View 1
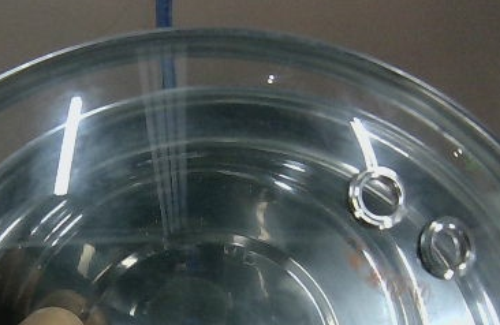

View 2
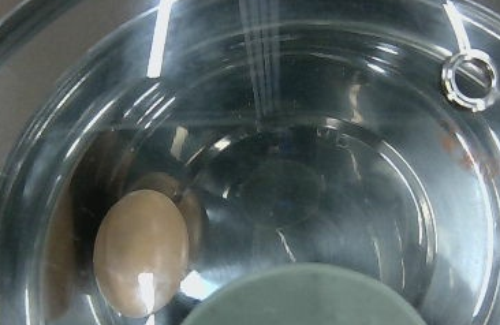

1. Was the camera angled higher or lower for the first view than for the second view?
higher
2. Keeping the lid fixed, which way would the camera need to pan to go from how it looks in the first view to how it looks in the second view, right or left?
left
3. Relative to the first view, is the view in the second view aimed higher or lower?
lower
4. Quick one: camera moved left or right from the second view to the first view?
right
